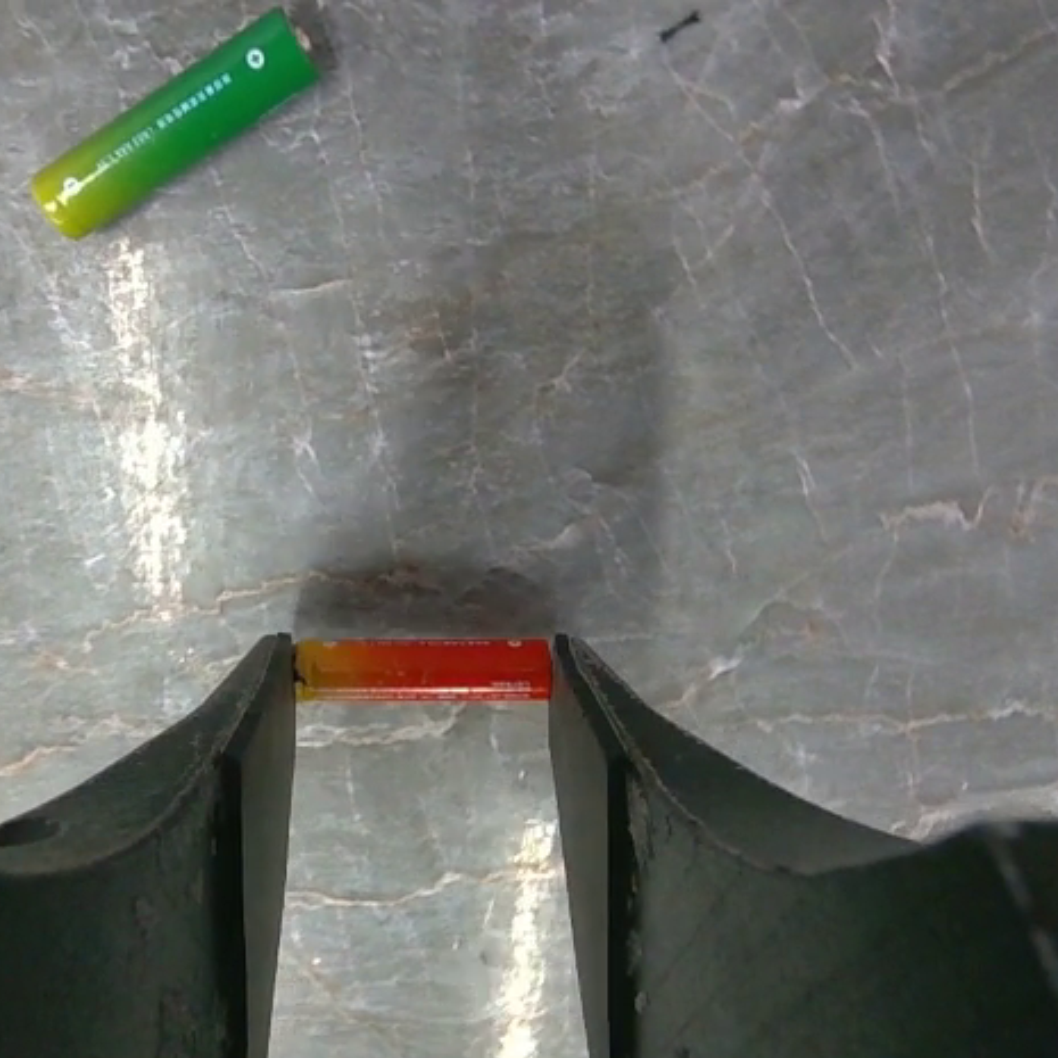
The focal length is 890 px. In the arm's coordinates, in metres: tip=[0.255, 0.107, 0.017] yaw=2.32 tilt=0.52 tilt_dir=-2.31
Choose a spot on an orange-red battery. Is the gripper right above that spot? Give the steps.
Orange-red battery: pixel (333, 670)
Spot straight below the gripper: (424, 656)
Error right in the image: about -0.014 m
Error up in the image: about 0.001 m
Image right, in the arm's axes = (cos(yaw), sin(yaw)) = (cos(2.32), sin(2.32)) = (-0.681, 0.732)
Image up, in the arm's axes = (-sin(yaw), cos(yaw)) = (-0.732, -0.681)
Move = error right * image right + error up * image up = -0.014 * (-0.681, 0.732) + 0.001 * (-0.732, -0.681) = (0.009, -0.011) m
Goal = tip + move = (0.255, 0.107) + (0.009, -0.011) = (0.264, 0.096) m
Length of the move = sqrt(0.009^2 + (-0.011)^2) = 0.014 m
Lined up (within 0.02 m)? 0.014 < 0.02, so yes
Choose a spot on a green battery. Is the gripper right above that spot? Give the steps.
Green battery: pixel (262, 67)
Spot straight below the gripper: (424, 656)
Error right in the image: about -0.020 m
Error up in the image: about 0.087 m
Image right, in the arm's axes = (cos(yaw), sin(yaw)) = (cos(2.32), sin(2.32)) = (-0.681, 0.732)
Image up, in the arm's axes = (-sin(yaw), cos(yaw)) = (-0.732, -0.681)
Move = error right * image right + error up * image up = -0.020 * (-0.681, 0.732) + 0.087 * (-0.732, -0.681) = (-0.050, -0.074) m
Goal = tip + move = (0.255, 0.107) + (-0.050, -0.074) = (0.205, 0.033) m
Length of the move = sqrt((-0.050)^2 + (-0.074)^2) = 0.089 m
Lined up (within 0.02 m)? 0.089 >= 0.02, so no
